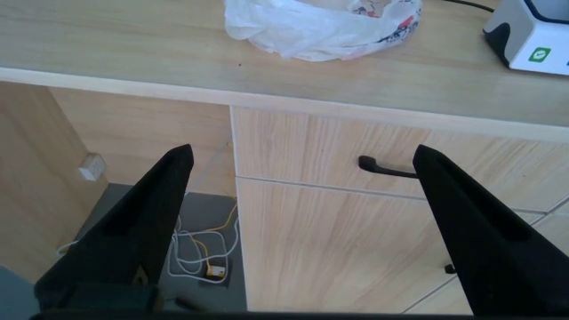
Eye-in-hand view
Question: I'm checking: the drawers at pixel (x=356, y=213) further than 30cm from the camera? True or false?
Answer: True.

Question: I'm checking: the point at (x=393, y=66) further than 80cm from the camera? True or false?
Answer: False.

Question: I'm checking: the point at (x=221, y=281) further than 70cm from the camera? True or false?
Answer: True.

